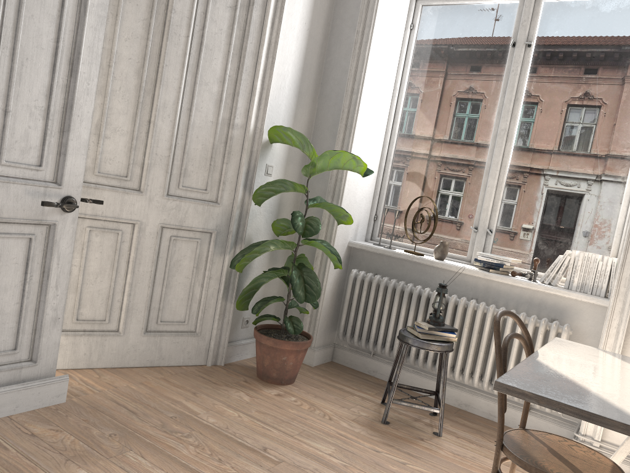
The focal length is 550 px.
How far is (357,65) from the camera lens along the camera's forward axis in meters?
3.87

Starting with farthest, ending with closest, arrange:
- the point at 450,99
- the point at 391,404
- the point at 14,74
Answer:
the point at 450,99, the point at 391,404, the point at 14,74

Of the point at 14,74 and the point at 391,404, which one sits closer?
the point at 14,74

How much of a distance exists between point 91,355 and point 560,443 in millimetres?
2507

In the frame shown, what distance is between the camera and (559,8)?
3638 millimetres

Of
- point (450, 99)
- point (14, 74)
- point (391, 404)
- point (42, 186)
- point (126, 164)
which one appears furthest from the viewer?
point (450, 99)

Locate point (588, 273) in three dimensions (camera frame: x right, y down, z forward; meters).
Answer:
(1.66, 0.19, 3.30)

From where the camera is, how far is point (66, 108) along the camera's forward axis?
250 cm

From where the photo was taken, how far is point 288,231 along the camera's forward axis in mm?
3798

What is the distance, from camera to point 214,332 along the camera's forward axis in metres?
3.59

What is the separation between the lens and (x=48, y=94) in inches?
95.5

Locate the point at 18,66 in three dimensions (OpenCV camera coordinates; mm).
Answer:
(-1247, -734, 2297)

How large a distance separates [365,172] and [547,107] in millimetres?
1372

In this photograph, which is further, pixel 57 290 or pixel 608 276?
pixel 608 276

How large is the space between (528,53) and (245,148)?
6.66 feet

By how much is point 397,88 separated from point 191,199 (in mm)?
1877

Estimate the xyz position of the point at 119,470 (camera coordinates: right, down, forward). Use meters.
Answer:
(-0.80, 0.93, 2.22)

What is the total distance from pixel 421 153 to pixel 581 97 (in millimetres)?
1134

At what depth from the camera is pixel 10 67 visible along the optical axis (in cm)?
227

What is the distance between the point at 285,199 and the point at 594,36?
2300 millimetres

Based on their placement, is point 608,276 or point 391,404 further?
point 391,404

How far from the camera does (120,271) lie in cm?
323

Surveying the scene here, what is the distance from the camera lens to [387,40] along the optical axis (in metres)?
4.01
